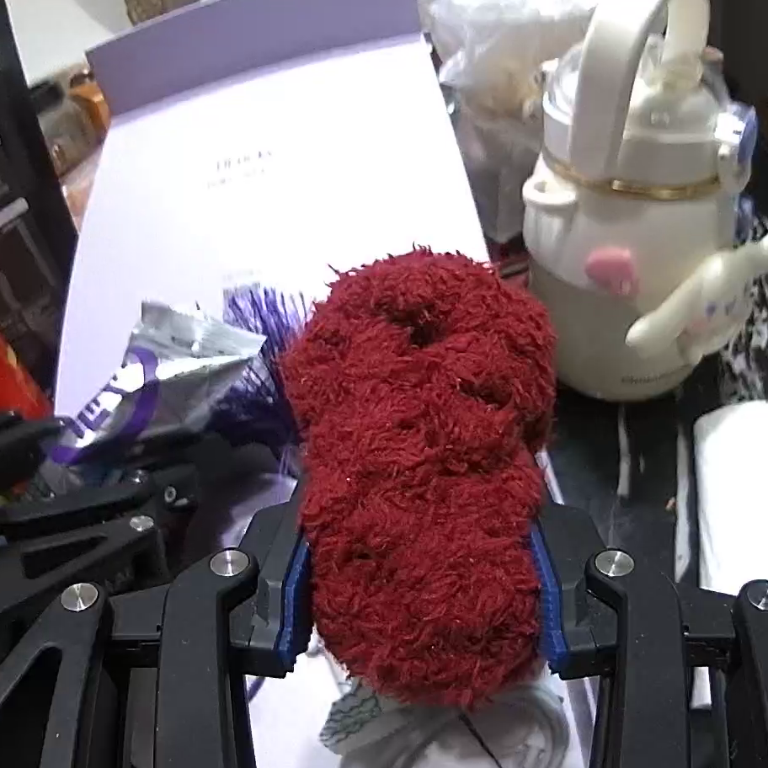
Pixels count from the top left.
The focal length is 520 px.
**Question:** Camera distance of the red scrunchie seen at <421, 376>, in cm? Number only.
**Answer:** 10.3

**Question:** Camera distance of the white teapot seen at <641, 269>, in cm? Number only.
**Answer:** 17.8

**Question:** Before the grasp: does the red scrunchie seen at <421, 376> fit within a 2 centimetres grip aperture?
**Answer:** no

